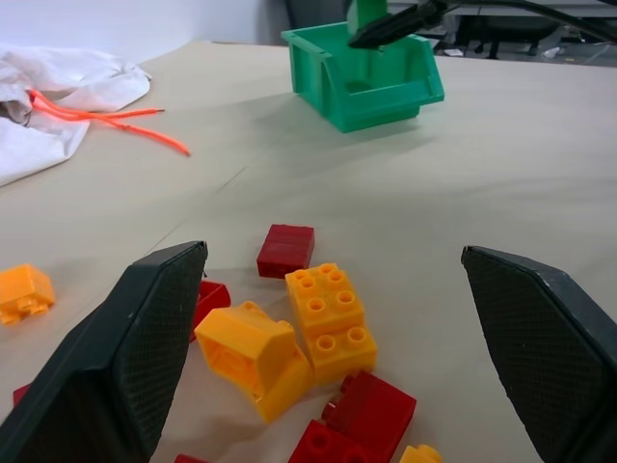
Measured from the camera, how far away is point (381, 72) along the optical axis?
498 mm

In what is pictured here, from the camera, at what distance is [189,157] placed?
15.92 inches

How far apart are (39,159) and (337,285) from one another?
0.357 meters

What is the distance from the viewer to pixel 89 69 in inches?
22.25

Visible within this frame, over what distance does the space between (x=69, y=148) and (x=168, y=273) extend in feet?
1.431

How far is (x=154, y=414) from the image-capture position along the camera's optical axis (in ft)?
0.226

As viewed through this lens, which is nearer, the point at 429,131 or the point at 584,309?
the point at 584,309

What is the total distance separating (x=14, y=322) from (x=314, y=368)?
7.54 inches

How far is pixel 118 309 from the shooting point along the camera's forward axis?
0.213ft

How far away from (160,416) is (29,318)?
8.64 inches

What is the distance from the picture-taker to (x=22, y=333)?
0.226 metres

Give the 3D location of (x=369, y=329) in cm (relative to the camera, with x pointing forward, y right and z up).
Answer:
(22.1, 3.6, -5.6)

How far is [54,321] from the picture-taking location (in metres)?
0.232

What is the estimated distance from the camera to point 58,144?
408 mm

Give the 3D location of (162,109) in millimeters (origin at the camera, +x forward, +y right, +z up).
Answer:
(522, -199, 171)

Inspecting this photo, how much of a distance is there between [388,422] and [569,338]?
0.111 metres

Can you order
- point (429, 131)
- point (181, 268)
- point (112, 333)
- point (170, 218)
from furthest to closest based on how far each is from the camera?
point (429, 131), point (170, 218), point (181, 268), point (112, 333)

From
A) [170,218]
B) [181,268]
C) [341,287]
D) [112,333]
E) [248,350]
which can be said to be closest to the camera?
[112,333]

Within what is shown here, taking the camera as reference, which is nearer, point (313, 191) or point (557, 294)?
point (557, 294)

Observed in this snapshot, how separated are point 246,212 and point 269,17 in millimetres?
844

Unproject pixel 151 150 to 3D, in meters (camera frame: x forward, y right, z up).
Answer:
(0.425, -0.174, 0.092)

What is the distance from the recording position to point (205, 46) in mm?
801

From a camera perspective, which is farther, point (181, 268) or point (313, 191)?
point (313, 191)
